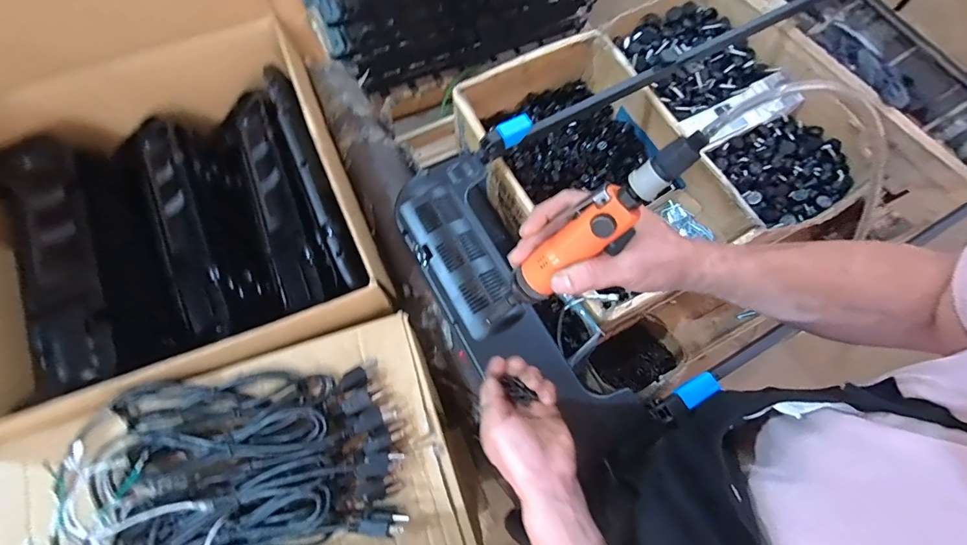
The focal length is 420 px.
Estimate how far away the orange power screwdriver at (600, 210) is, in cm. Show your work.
Edge pixels: (513, 279), (697, 159)
Actual size across the line of sight ≈ 18.6 cm
Size in pixels = √((697 - 513)² + (279 - 159)²) = 220 px
Distance from the camera = focal length × actual size / size in pixels = 420 × 18.6 / 220 = 35.5 cm
